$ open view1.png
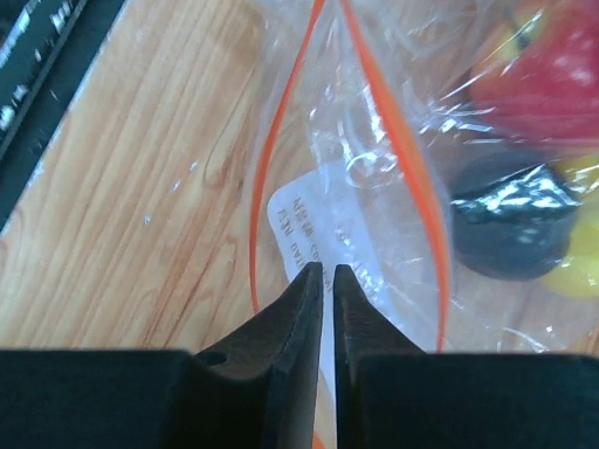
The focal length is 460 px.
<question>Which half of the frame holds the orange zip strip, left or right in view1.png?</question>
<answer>right</answer>
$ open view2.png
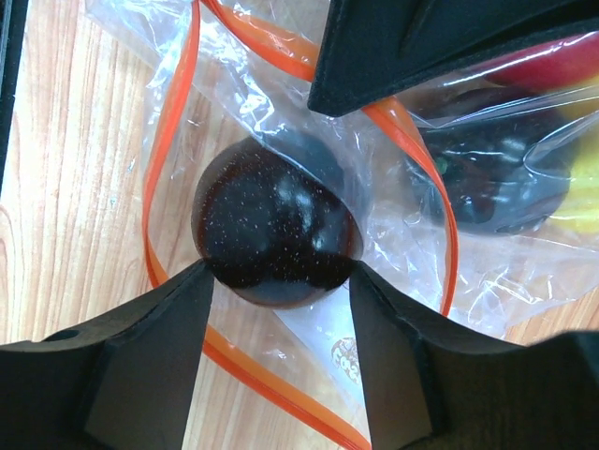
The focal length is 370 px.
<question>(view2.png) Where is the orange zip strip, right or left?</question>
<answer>left</answer>
